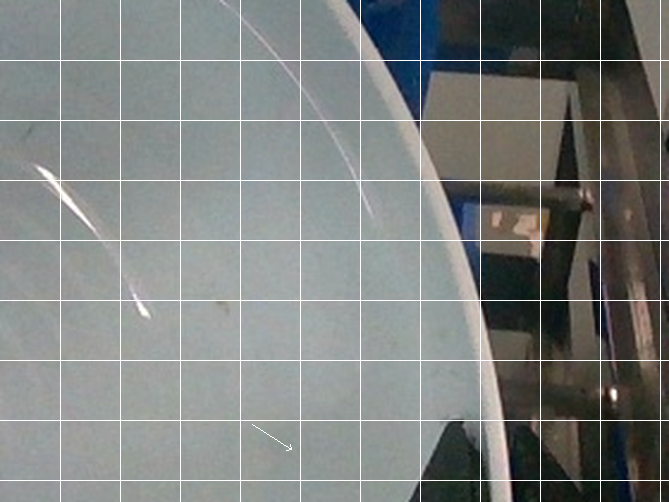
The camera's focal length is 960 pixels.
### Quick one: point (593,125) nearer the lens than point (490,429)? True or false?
false

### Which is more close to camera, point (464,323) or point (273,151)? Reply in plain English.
The nearer one is point (464,323).

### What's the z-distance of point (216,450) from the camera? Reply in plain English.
Roughly 11.9 centimetres.

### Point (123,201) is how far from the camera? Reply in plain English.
Maybe 12.5 centimetres.

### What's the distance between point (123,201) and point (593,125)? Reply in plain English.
approx 69.5 centimetres

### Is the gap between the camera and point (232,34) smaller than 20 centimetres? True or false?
true

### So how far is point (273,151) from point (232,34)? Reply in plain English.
roughly 1.5 centimetres

